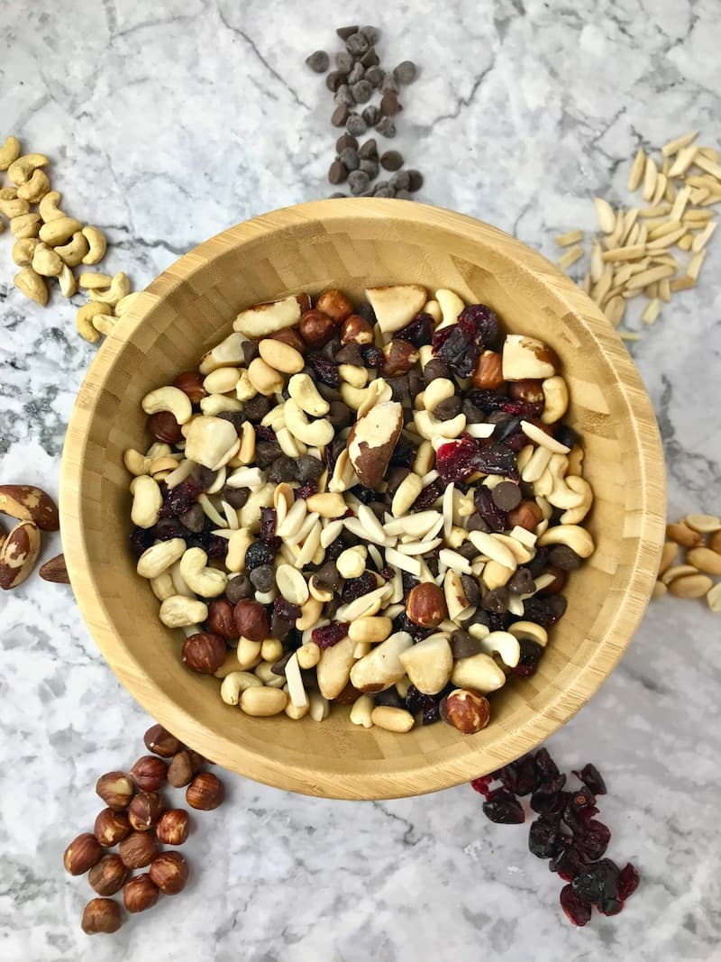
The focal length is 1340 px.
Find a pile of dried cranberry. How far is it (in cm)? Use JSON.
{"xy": [561, 831], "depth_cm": 57.3}
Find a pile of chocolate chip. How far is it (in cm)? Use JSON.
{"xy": [361, 118], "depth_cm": 59.9}
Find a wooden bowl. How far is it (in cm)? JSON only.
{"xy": [359, 266], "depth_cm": 53.6}
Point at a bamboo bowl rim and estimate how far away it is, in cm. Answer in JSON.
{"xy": [512, 737], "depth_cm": 48.4}
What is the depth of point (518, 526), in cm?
51.2
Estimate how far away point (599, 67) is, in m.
0.601
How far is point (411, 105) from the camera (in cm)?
60.6
